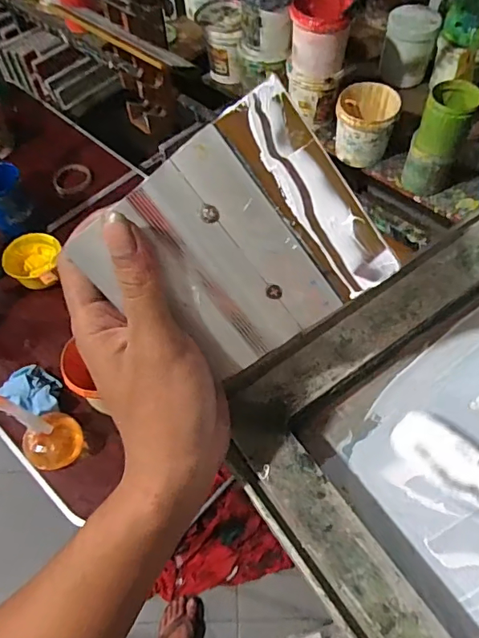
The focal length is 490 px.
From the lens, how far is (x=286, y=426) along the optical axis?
28.5 centimetres

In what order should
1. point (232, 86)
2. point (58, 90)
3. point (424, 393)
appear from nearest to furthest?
1. point (424, 393)
2. point (232, 86)
3. point (58, 90)

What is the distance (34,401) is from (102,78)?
3.645 ft

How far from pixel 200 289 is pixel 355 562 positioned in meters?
0.16

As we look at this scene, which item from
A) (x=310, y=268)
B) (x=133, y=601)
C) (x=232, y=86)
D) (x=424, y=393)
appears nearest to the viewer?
(x=310, y=268)

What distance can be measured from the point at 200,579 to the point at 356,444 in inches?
47.82

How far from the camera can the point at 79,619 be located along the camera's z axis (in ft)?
0.84

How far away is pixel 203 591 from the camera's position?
131.6cm

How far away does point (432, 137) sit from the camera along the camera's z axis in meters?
0.90

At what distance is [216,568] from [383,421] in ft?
3.99

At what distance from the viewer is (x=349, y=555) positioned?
0.25m

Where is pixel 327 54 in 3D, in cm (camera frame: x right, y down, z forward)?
(17.6, -52.7, 98.2)

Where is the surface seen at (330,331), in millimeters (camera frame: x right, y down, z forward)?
(57, 8, 311)

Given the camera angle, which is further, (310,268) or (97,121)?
(97,121)

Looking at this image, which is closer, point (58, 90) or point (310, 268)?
point (310, 268)

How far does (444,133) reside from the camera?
0.89 meters

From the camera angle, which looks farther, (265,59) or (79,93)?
(79,93)

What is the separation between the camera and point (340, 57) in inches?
38.83

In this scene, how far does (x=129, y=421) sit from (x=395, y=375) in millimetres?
179

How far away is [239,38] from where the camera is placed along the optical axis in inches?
44.42

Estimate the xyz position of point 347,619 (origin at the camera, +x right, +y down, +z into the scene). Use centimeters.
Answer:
(5.3, 14.8, 24.1)

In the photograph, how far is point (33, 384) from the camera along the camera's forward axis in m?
0.85

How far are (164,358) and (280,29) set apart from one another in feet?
3.29
